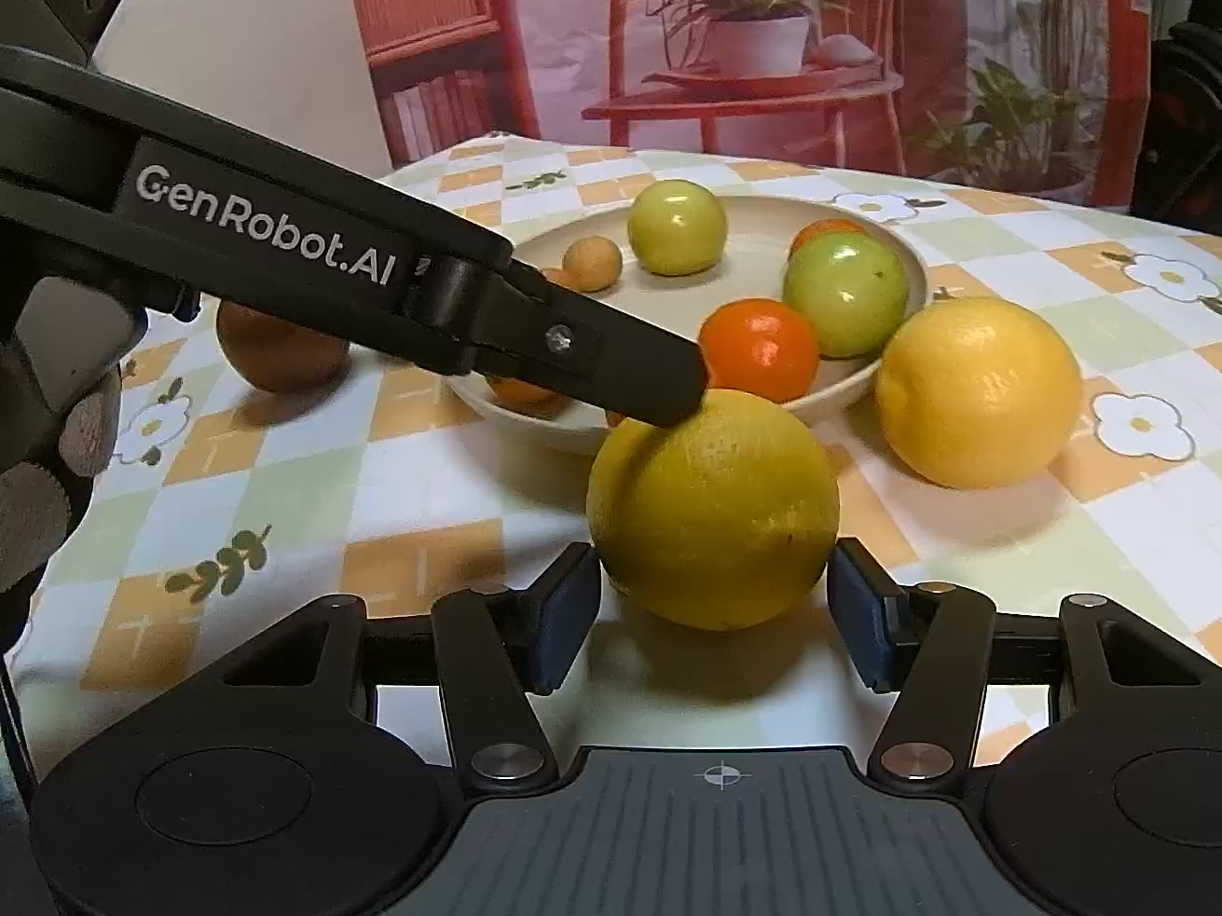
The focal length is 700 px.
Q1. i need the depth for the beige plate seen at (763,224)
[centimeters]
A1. 34.1 cm

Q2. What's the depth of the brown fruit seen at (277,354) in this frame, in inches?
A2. 10.3 in

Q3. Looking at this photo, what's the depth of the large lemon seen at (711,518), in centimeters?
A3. 12.0 cm

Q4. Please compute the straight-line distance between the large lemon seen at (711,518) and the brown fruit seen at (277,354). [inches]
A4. 9.4 in

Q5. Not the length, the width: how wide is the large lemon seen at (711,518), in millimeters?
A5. 48 mm

